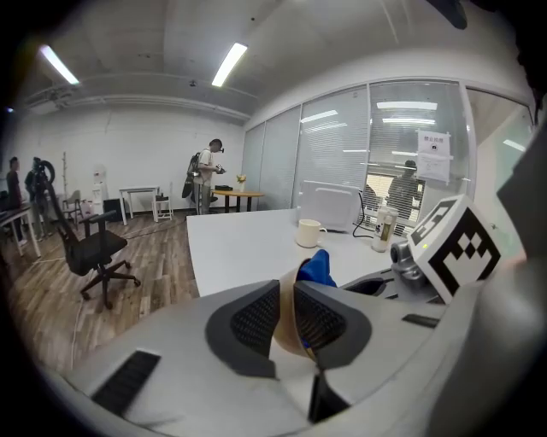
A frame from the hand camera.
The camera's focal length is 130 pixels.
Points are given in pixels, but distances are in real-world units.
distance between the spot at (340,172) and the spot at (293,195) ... 0.9 m
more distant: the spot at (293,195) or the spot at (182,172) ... the spot at (182,172)
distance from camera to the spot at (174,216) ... 2.6 m
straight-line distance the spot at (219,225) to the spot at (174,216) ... 3.0 m
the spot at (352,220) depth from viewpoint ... 0.6 m
